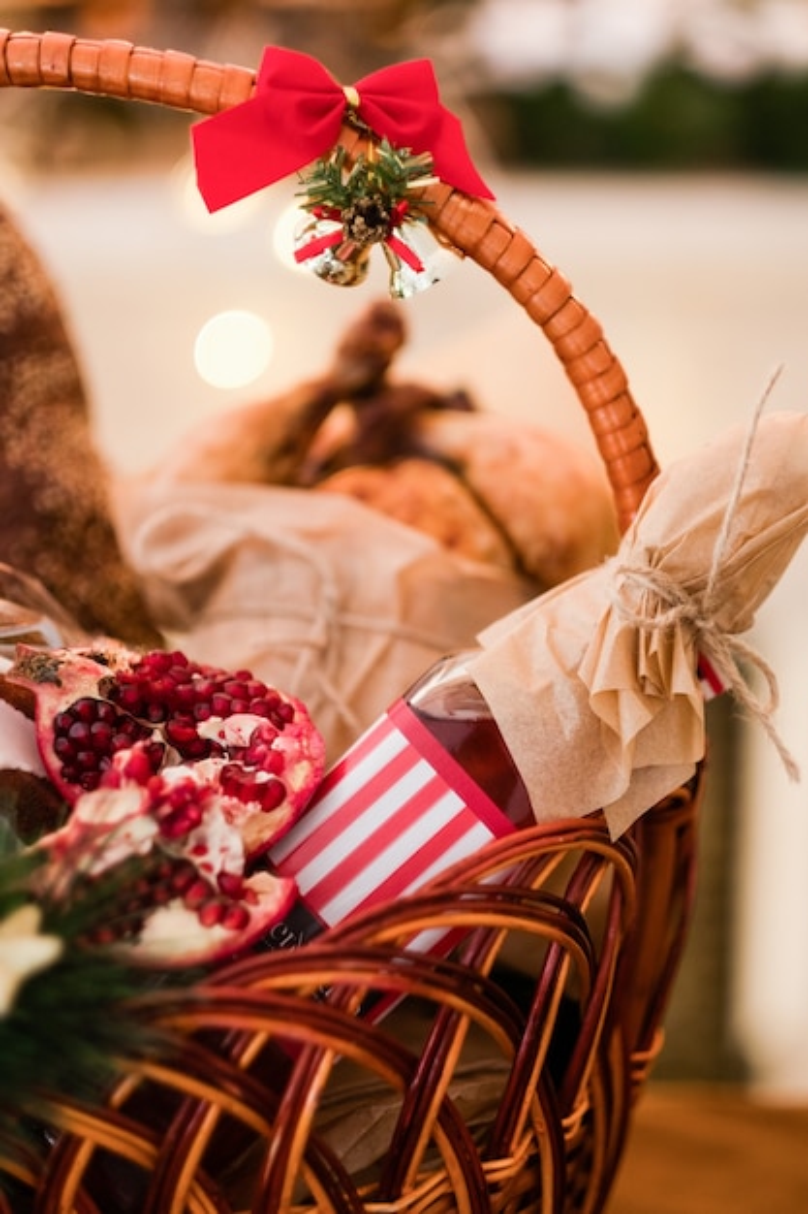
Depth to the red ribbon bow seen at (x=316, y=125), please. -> 78.7 cm.
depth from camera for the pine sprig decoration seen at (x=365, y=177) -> 77.4 cm.
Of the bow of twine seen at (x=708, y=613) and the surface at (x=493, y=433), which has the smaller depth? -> The bow of twine seen at (x=708, y=613).
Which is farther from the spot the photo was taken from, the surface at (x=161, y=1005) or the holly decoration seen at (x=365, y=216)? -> The holly decoration seen at (x=365, y=216).
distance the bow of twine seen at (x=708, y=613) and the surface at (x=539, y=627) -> 6.0 cm.
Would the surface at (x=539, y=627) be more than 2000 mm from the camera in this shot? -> No.
